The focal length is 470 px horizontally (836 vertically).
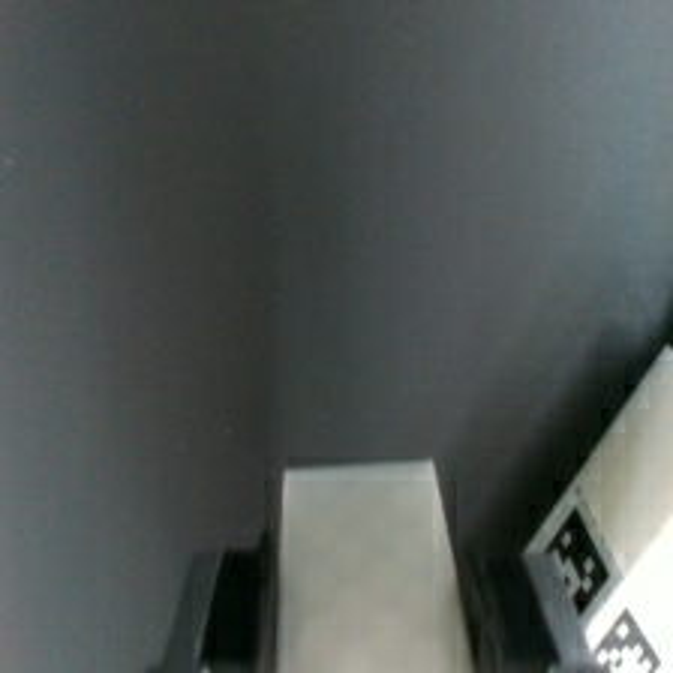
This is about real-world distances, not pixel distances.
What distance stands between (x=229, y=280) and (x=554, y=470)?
0.113 metres

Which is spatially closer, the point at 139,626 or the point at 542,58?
the point at 542,58

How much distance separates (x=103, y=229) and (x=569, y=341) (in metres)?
0.143

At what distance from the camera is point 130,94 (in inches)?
5.08

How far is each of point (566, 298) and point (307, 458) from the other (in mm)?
87

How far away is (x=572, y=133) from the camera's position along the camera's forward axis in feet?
0.450

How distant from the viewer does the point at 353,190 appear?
138 mm

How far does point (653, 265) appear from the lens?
147mm

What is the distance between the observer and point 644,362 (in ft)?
0.507

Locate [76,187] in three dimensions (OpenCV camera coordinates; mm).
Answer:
(-74, -23, 134)

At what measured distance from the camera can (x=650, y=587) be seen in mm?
137

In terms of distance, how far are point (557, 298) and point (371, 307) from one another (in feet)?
0.191

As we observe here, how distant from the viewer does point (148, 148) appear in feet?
0.434

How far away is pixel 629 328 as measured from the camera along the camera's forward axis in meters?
0.151

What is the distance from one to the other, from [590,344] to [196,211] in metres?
0.124

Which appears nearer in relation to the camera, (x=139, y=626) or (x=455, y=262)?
(x=455, y=262)

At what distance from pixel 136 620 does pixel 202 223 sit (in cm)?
8.7

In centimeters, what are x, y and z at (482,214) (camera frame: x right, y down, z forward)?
(4.2, -1.9, 14.1)

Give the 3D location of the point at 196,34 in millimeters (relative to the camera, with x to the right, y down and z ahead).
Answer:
(-38, -44, 126)

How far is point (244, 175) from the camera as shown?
5.32 inches
